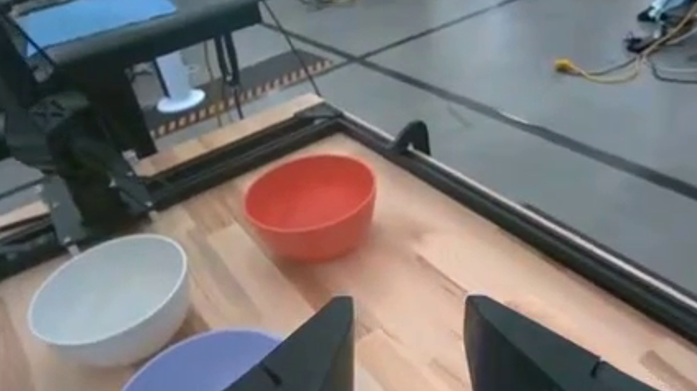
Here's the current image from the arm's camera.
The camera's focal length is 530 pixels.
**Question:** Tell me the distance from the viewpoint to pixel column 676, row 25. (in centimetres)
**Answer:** approx. 308.3 centimetres

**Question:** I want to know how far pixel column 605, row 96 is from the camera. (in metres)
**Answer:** approx. 2.610 metres

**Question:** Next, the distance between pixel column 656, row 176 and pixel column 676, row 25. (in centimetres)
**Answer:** approx. 157.4 centimetres

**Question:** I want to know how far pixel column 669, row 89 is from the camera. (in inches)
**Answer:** approx. 101.0 inches

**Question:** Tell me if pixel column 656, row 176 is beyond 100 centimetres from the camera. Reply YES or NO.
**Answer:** YES

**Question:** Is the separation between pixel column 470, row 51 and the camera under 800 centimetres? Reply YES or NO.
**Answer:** YES

